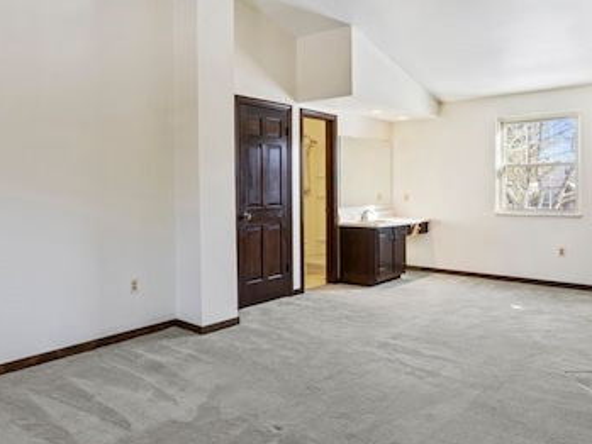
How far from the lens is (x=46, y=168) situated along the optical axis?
11.8 feet

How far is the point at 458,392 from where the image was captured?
320 centimetres

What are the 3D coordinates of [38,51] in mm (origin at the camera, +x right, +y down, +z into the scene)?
(-1760, -1163, 3527)

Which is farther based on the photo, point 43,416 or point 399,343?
point 399,343

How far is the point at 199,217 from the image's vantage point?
4.27 m

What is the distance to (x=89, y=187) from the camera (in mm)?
3875

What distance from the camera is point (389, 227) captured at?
6.44 m

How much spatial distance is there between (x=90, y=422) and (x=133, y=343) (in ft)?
4.42

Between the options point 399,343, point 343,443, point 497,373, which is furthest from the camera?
point 399,343

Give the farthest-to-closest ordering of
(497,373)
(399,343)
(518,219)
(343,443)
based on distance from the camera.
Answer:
(518,219) → (399,343) → (497,373) → (343,443)

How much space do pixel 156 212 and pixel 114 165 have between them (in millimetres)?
541

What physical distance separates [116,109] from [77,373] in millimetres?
1931

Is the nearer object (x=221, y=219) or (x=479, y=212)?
(x=221, y=219)

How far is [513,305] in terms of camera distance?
5388 mm

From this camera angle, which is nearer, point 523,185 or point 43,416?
point 43,416

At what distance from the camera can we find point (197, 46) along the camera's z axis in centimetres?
421

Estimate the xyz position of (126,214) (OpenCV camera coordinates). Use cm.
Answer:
(-133, -6, 413)

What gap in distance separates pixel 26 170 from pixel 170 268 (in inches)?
56.6

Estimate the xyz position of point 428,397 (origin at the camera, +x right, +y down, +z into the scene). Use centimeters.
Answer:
(74, 98, 312)

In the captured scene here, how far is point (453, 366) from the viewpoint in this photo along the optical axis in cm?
363

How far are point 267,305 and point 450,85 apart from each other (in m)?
3.41

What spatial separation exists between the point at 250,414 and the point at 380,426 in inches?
26.4

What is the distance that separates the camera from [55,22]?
3.62 meters
